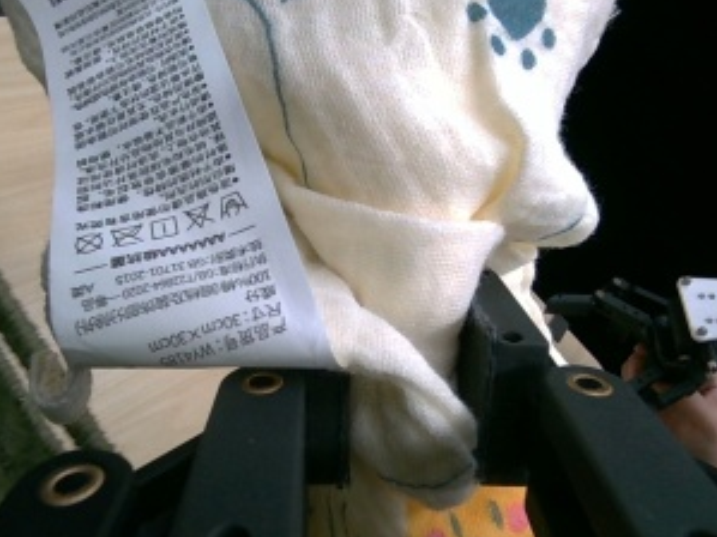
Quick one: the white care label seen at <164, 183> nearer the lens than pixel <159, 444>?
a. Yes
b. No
a
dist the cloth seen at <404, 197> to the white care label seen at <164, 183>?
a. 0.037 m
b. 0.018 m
a
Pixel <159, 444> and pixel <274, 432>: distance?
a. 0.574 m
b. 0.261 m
b
